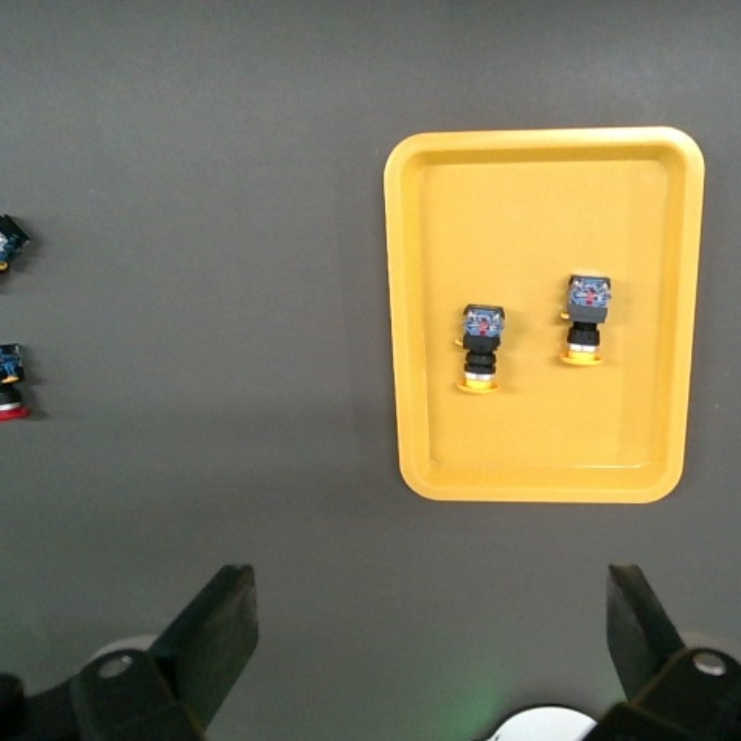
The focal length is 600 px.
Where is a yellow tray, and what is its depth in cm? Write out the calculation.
Pixel: (497, 216)
Edges: (544, 131), (544, 500)
Size in pixels = 500 - 131 = 369 px
True size ≈ 33.7 cm
Depth = focal length × true size / size in pixels = 600 × 33.7 / 369 = 54.8 cm
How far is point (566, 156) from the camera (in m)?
0.516
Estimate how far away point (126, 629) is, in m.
0.699
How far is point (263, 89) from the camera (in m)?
0.529
